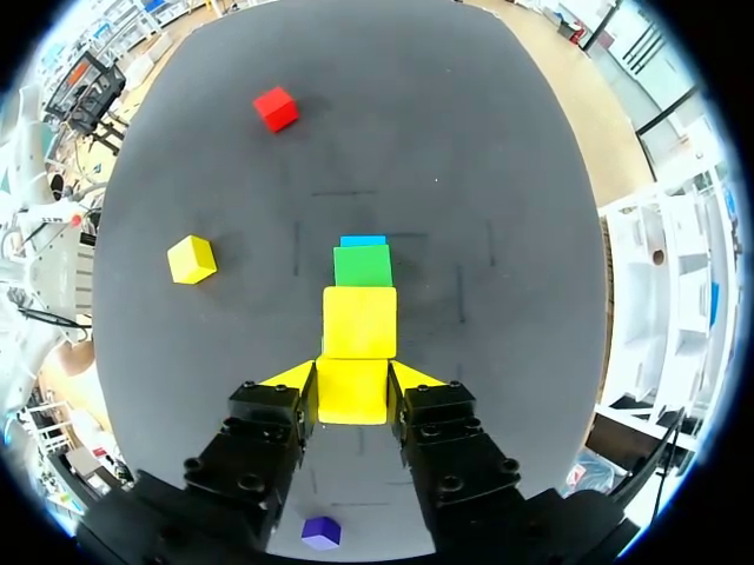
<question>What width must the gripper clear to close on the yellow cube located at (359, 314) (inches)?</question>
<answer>Looks like 1 inch.</answer>
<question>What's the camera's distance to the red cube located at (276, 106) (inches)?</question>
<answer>About 7 inches from the camera.</answer>
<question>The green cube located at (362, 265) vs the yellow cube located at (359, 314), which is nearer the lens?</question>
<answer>That would be the yellow cube.</answer>
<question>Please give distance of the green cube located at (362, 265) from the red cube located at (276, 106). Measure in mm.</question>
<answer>They're about 171 millimetres apart.</answer>
